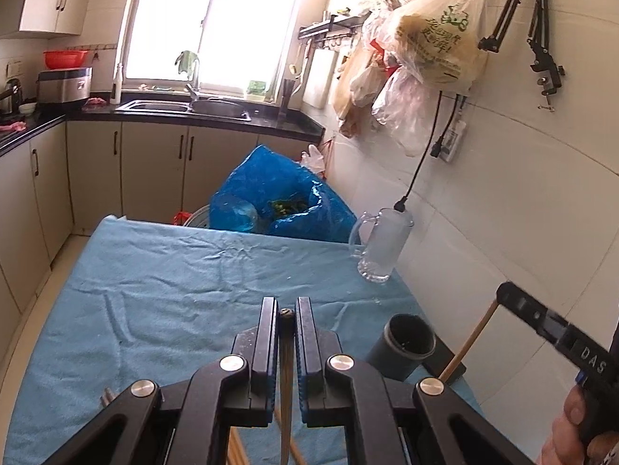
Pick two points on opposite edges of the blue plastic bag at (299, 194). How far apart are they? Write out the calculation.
Real size ~ 37.0 cm
Opposite edges: (223, 185), (341, 199)
Apparent size = sqrt((341 - 223)**2 + (199 - 185)**2) = 119 px
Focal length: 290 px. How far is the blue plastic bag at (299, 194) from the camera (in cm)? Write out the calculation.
Depth = focal length * real size / apparent size = 290 * 37.0 / 119 = 90.2 cm
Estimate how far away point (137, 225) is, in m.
0.587
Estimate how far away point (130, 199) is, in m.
1.482
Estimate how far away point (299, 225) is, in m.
0.747
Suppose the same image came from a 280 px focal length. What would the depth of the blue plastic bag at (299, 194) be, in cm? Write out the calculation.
Depth = focal length * real size / apparent size = 280 * 37.0 / 119 = 87.1 cm
